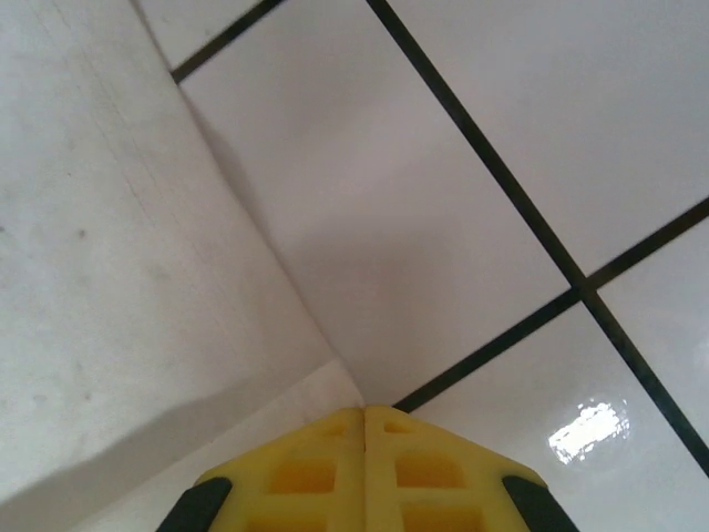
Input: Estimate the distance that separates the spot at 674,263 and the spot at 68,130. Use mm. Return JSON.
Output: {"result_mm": 154}
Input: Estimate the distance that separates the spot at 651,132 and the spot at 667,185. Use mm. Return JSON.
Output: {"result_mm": 13}
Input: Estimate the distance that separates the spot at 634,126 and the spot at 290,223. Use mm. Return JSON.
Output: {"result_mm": 83}
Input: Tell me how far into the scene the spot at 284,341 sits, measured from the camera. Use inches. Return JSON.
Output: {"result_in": 4.3}
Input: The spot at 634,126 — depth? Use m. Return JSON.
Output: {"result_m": 0.099}
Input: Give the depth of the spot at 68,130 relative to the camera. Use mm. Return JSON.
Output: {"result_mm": 114}
